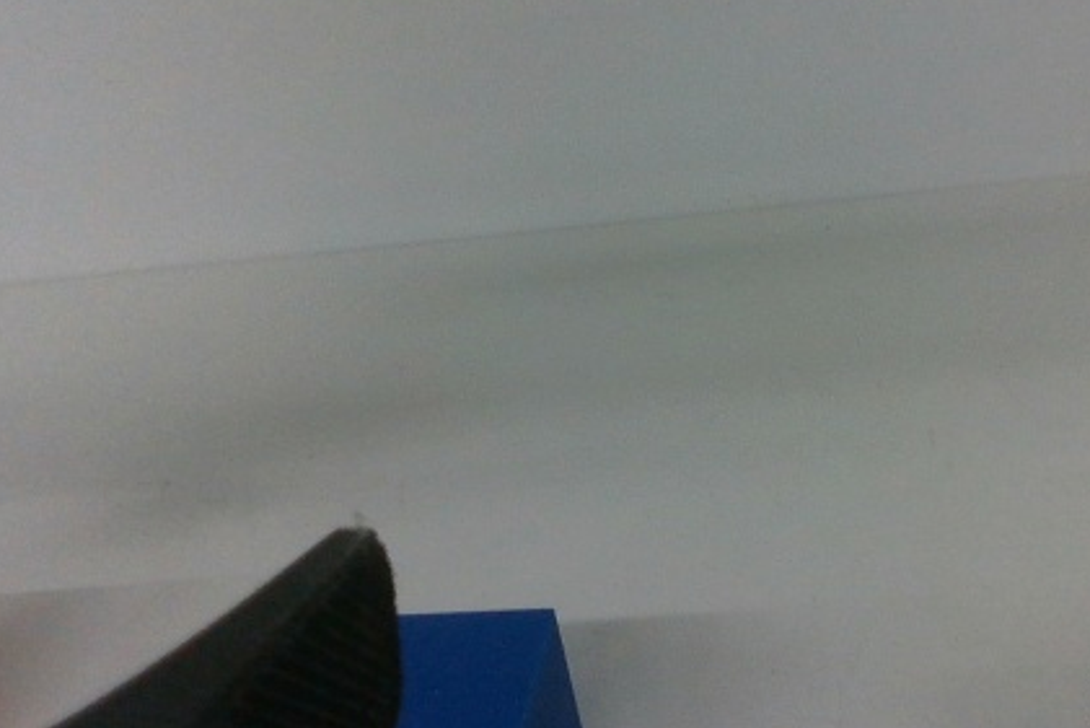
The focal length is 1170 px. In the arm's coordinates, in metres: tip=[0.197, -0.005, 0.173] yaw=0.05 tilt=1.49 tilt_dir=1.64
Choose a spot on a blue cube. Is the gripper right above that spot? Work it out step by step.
Blue cube: at (490, 716)
Spot straight below the gripper: below the image
Error right in the image ≈ -0.068 m
Error up in the image ≈ 0.114 m
Image right, in the arm's axes = (cos(yaw), sin(yaw)) = (cos(0.05), sin(0.05)) = (0.999, 0.050)
Image up, in the arm's axes = (-sin(yaw), cos(yaw)) = (-0.050, 0.999)
Move = error right × image right + error up × image up = -0.068 × (0.999, 0.050) + 0.114 × (-0.050, 0.999) = (-0.074, 0.110) m
Target = tip + move = (0.197, -0.005) + (-0.074, 0.110) = (0.123, 0.105) m
Length of the move = √((-0.074)² + 0.110²) = 0.133 m
Lined up (within 0.02 m)? 0.133 ≥ 0.02, so no
